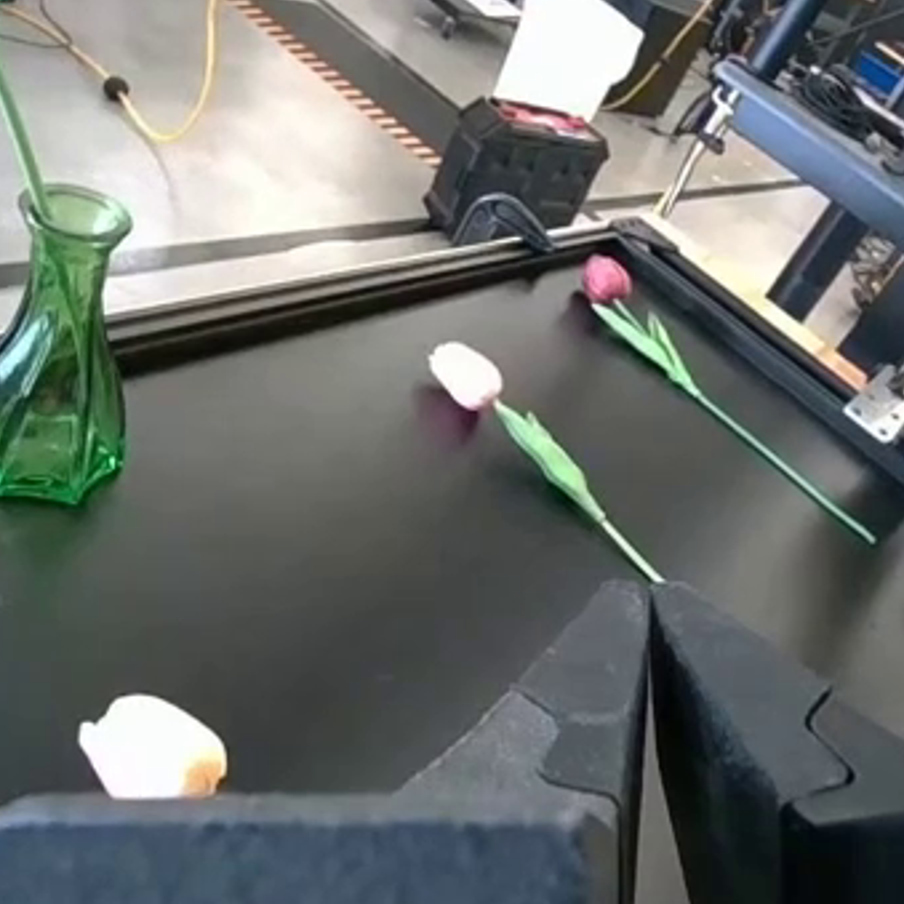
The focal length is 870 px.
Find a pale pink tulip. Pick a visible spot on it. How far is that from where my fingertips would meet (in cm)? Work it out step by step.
Where the fingertips would meet: at (650, 618), depth ≈ 11.0 cm
Pale pink tulip: at (465, 369), depth ≈ 55.8 cm
Ahead = object depth - fingertip depth = 55.8 - 11.0 = 44.8 cm
Right of the fingertips ≈ -7.8 cm
Down from the fingertips ≈ -8.2 cm
Straight-line distance = √(ahead² + right² + down²) = √(44.8² + (-7.8)² + (-8.2)²) = 46.2 cm
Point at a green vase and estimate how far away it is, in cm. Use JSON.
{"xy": [38, 428], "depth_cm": 36.4}
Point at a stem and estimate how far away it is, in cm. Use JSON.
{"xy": [702, 396], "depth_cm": 71.9}
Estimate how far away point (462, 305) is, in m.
0.66
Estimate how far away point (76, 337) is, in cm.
34.7
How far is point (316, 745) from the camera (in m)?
0.35
